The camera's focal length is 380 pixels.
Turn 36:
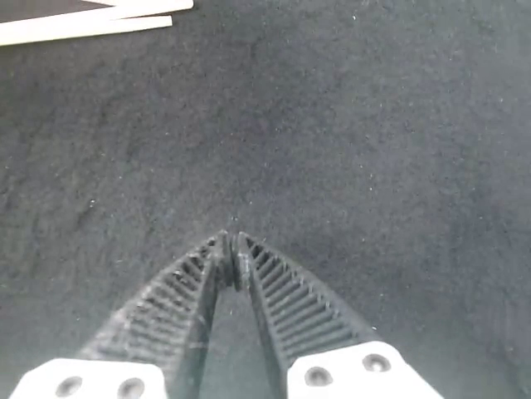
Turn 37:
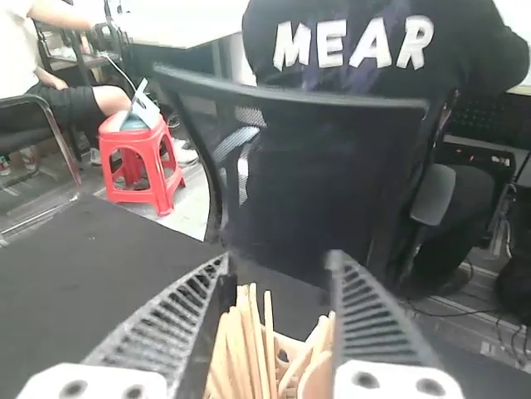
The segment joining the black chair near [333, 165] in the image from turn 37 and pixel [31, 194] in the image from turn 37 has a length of 153.5cm.
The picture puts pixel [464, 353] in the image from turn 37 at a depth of 41.4cm.
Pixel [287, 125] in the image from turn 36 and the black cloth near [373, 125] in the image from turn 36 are 4.4cm apart.
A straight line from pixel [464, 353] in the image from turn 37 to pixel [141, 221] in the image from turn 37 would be 47.6cm long.
